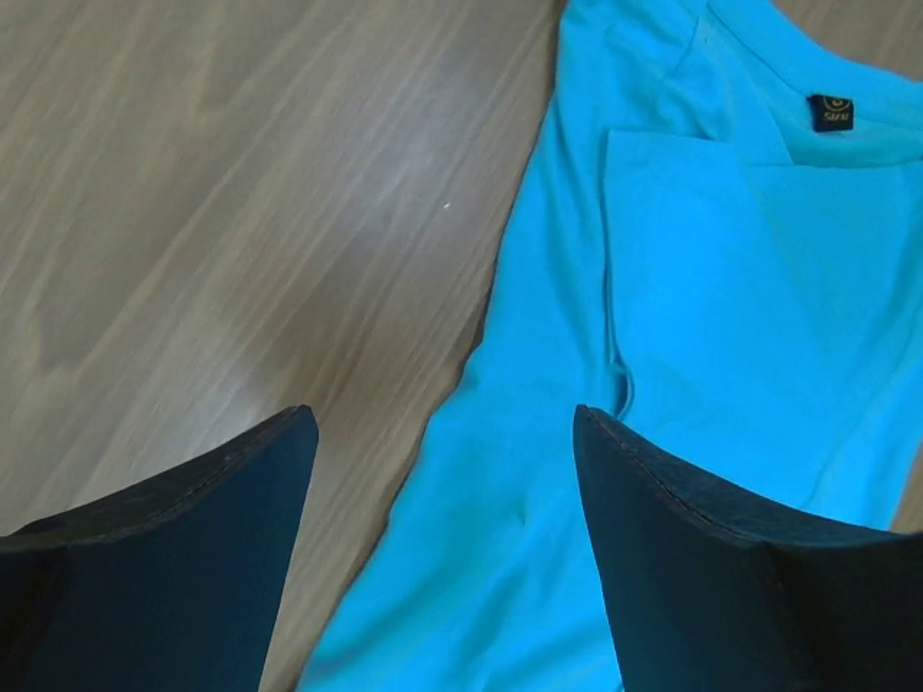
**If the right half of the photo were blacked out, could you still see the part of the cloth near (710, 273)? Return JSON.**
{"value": "no"}

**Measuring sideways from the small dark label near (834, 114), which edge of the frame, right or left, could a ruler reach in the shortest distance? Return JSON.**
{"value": "right"}

